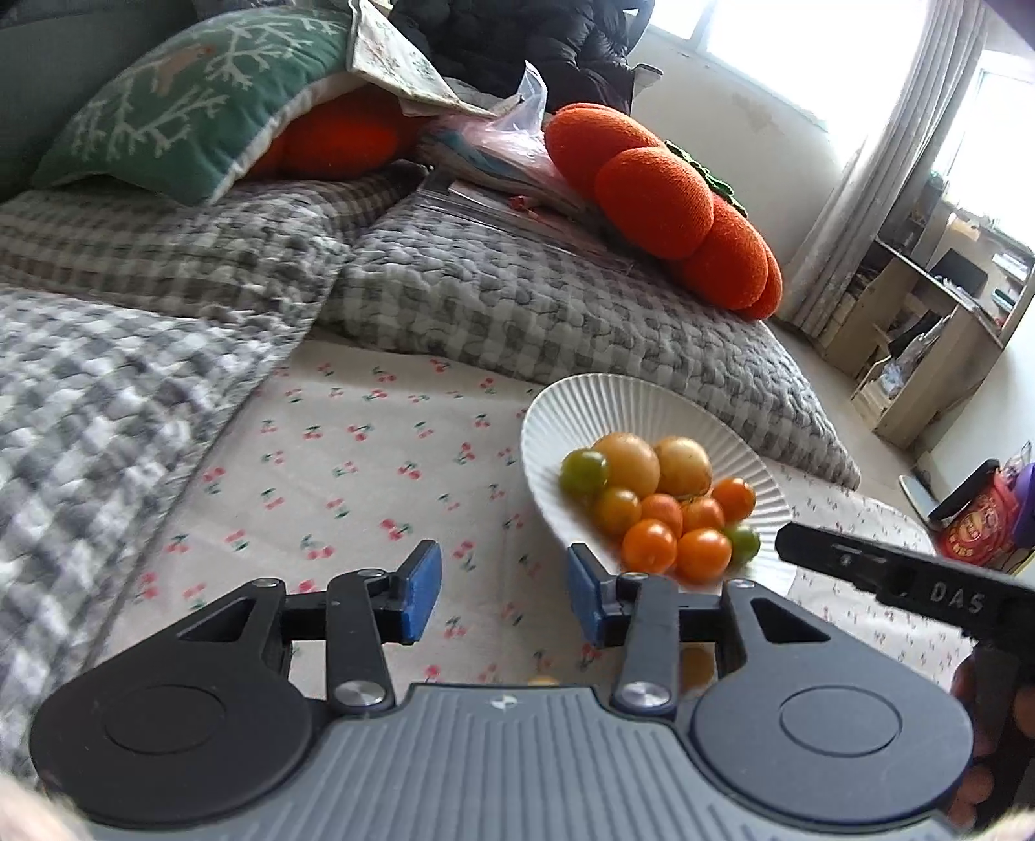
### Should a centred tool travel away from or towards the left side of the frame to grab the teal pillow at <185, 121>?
towards

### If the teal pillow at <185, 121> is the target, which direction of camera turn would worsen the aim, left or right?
right

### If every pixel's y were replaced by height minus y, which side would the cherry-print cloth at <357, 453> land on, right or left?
left

